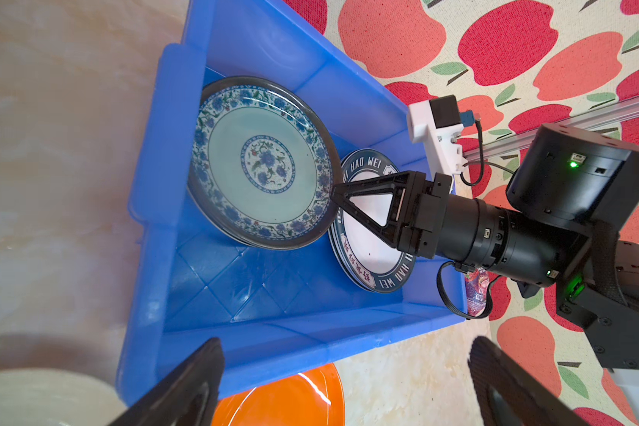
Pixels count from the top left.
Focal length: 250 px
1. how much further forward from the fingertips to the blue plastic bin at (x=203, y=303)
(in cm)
About 8.9cm along the axis.
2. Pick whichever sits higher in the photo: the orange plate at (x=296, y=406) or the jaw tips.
In the photo, the jaw tips appear higher than the orange plate at (x=296, y=406).
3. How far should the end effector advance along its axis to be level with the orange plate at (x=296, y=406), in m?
It's 0.077m.
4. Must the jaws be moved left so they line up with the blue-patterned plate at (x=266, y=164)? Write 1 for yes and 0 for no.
1
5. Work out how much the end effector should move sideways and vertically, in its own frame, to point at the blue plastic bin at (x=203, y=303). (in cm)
It's 11.5cm left and 7.2cm down in the gripper's frame.
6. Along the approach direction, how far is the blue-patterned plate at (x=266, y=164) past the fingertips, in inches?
6.8in forward.
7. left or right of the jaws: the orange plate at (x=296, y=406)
For the orange plate at (x=296, y=406), it's left.
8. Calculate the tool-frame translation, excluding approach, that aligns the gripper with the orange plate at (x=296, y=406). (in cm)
The sideways and vertical offset from the gripper's axis to the orange plate at (x=296, y=406) is 4.8cm left and 18.8cm down.
